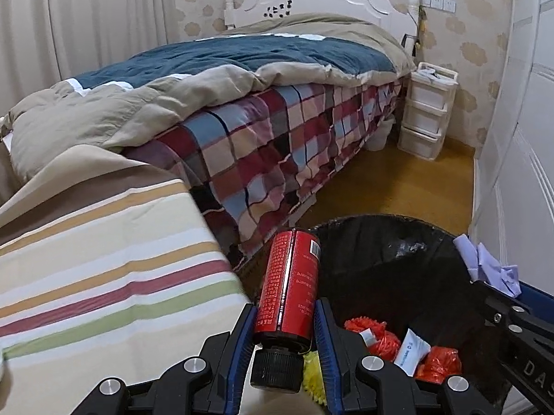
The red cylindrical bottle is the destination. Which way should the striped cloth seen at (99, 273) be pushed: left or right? right
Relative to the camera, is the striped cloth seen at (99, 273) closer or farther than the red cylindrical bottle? farther
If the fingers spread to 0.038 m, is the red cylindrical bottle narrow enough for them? Yes
